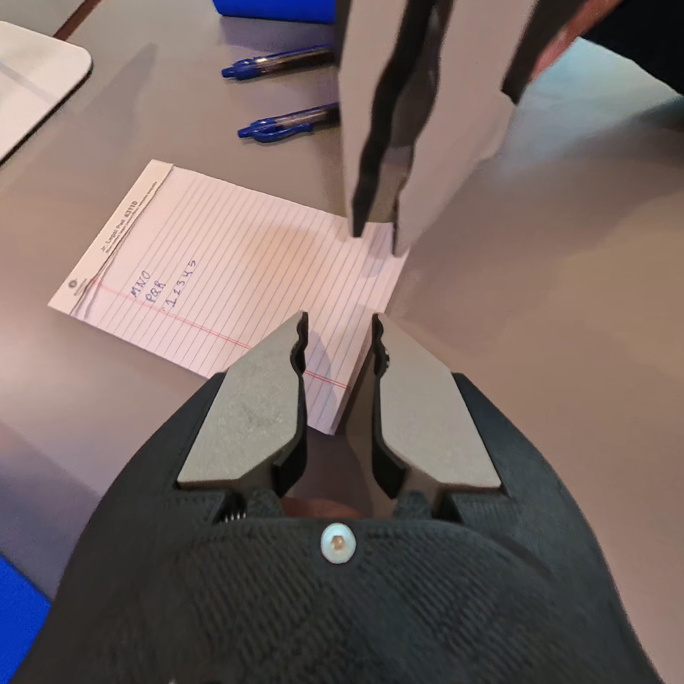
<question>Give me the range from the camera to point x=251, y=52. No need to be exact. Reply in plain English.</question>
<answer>Approximately 0.25 meters.</answer>
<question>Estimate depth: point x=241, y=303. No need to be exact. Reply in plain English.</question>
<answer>Roughly 0.18 meters from the viewpoint.</answer>
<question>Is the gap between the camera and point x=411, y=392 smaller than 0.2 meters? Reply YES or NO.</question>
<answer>YES</answer>
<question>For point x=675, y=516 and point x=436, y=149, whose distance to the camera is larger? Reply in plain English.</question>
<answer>Point x=675, y=516 is farther.</answer>
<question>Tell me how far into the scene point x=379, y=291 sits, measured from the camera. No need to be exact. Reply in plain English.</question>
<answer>About 0.18 meters from the camera.</answer>
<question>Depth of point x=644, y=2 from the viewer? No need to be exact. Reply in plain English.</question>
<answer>It's about 0.14 meters away.</answer>
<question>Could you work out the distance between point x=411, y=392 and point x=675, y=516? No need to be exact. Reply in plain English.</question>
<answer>My estimate is 0.15 meters.</answer>
